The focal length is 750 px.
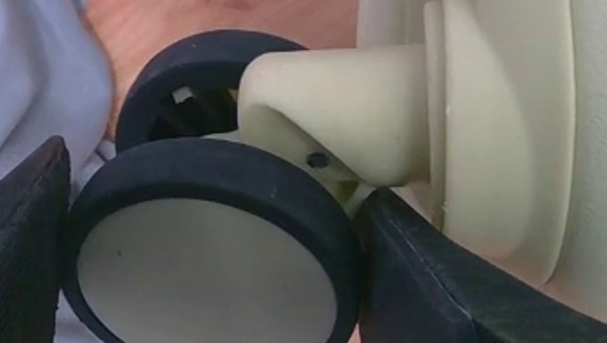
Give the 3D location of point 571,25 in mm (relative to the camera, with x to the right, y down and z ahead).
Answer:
(40, -22, 115)

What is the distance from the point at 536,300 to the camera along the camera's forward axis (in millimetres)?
90

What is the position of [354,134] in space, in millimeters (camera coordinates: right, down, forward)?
(9, -7, 132)

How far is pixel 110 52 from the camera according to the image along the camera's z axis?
1.241 ft

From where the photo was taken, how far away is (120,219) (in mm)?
119

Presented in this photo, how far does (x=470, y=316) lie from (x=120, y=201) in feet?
0.194

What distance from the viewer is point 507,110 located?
12.1cm

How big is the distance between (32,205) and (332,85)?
0.180 ft

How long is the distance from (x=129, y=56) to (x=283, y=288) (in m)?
0.279

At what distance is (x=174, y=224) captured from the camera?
0.390 feet

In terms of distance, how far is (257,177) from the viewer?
118 mm

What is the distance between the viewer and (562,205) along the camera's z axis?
0.121m

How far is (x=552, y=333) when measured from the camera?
7.7 centimetres

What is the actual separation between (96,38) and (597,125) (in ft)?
1.019

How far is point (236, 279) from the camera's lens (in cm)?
12.3

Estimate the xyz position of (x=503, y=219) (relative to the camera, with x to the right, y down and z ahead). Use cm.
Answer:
(3.2, 0.7, 12.5)
